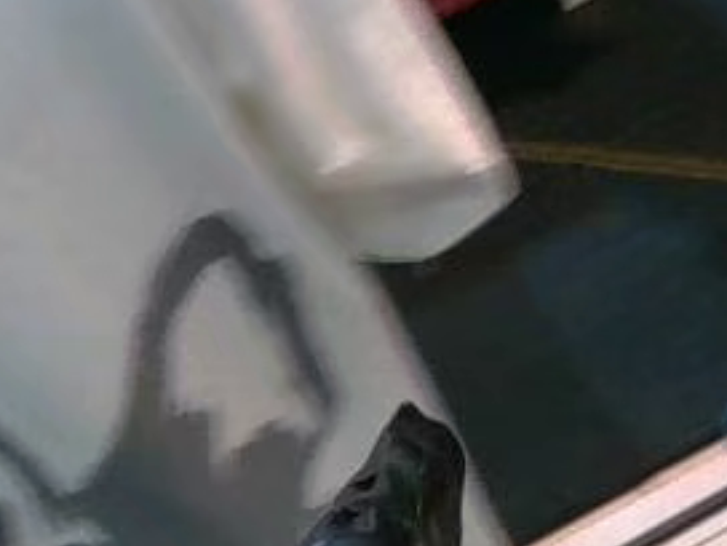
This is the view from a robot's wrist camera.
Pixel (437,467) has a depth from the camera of 97 millimetres.
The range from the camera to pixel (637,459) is 925 millimetres.
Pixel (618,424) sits 958 millimetres from the camera.
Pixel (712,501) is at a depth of 869 millimetres.
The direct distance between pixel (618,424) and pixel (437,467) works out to 898 millimetres.
